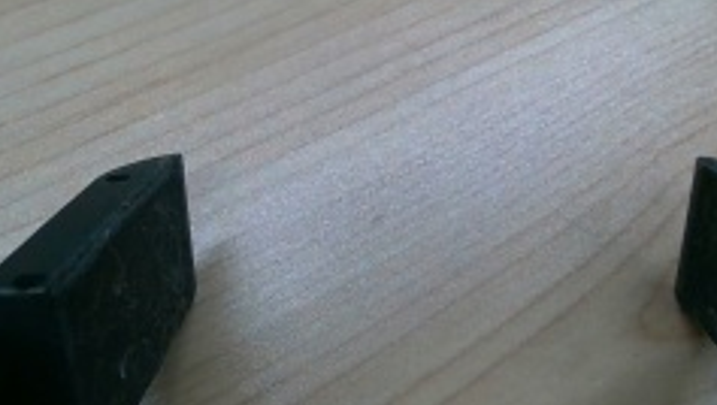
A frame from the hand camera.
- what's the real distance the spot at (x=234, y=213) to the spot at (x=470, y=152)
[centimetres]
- Roughly 4.2 centimetres in a straight line.
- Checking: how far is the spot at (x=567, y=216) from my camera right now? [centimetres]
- Close to 11.1 centimetres.
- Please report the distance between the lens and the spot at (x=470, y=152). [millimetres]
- 116 millimetres from the camera.
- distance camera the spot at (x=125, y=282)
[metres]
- Close to 0.074 metres.
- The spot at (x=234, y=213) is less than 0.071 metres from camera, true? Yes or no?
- no
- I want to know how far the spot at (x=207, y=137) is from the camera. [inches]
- I'd estimate 4.7 inches.
